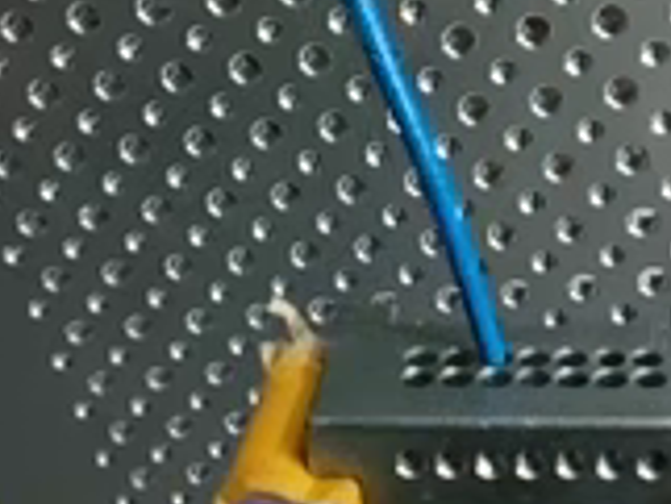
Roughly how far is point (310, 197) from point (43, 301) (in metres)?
0.098

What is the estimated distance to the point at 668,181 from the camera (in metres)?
0.332

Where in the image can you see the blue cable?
(368, 14)

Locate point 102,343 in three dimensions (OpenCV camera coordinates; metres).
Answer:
(-0.072, 0.029, 0.410)

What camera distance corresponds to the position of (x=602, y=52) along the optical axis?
31.6cm

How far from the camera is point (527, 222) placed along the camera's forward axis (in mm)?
348

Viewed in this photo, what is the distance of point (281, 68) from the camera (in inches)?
13.46

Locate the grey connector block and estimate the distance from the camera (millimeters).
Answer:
[527, 397], 126 millimeters

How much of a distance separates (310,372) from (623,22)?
20.0cm

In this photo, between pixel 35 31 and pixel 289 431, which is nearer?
pixel 289 431

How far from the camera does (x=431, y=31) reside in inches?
12.79

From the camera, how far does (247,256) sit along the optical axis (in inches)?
15.03

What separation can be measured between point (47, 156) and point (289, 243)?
0.073m

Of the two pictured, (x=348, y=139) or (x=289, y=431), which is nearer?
(x=289, y=431)

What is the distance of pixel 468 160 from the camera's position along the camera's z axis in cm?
34.2

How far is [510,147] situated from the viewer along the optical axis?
0.337 metres

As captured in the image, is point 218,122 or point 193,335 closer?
point 218,122

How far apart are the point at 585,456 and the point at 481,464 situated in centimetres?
1.0

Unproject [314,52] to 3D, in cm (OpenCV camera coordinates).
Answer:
(-0.6, -5.4, 34.0)
